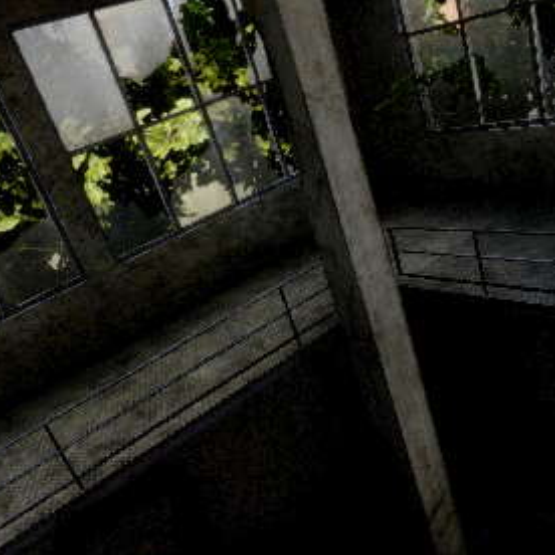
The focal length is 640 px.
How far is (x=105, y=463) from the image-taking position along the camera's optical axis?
5.47m

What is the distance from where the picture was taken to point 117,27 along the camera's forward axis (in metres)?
83.7

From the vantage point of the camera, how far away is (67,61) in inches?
563

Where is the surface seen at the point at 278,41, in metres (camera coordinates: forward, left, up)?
(5.46, -0.04, 1.86)

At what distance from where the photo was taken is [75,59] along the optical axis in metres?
14.4

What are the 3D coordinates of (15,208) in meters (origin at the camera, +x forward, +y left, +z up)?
(12.04, 4.58, 1.13)

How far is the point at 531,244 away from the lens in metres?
6.87

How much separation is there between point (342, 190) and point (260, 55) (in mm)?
14253

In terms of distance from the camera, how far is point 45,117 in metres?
7.29

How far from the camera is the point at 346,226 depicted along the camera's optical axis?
19.3ft

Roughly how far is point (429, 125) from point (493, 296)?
153 inches

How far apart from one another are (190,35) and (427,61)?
12.4m

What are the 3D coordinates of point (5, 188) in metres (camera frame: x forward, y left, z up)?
(12.67, 4.98, 1.55)

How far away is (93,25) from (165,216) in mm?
5419

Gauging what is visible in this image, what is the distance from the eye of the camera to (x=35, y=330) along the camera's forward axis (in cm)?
735

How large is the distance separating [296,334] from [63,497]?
2538 millimetres

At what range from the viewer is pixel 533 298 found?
5710 mm
